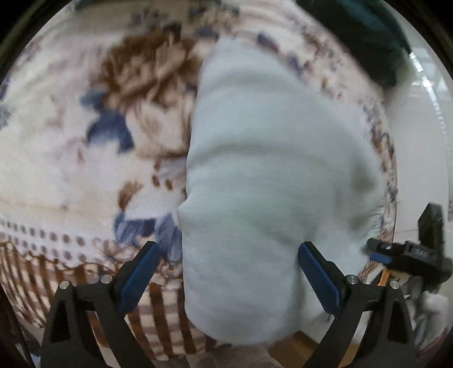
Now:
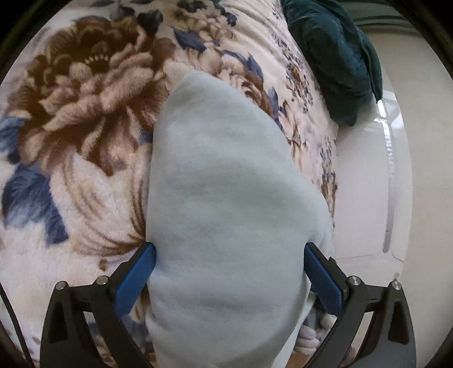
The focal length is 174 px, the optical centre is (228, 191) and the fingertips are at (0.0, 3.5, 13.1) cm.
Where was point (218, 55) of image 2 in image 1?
[232, 37]
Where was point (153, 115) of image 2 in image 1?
[194, 75]
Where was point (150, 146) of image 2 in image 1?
[195, 91]
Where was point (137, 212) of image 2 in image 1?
[186, 132]
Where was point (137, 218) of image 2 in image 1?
[186, 137]
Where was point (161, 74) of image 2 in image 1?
[191, 55]
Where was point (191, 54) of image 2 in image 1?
[210, 40]
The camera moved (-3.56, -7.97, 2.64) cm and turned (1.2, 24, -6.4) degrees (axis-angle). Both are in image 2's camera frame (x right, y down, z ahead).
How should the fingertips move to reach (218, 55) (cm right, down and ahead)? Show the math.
In image 1: (232, 37)
Lens distortion: too large to triangulate
Depth by eye ≈ 16.3 cm
Right of the camera ≈ -1.3 cm
Down from the camera ≈ -16.4 cm
Offset = (right, down, depth) - fingertips = (-1.3, -16.4, 16.3) - (0.0, 3.5, 13.1) = (-1.3, -19.9, 3.2) cm
Between the fingers? no
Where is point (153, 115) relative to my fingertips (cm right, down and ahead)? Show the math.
In image 1: (194, 75)
Lens distortion: too large to triangulate
Depth by eye ≈ 11.6 cm
Right of the camera ≈ -5.8 cm
Down from the camera ≈ -5.9 cm
Offset = (right, down, depth) - fingertips = (-5.8, -5.9, 11.6) - (0.0, 3.5, 13.1) = (-5.8, -9.4, -1.5) cm
Between the fingers? no
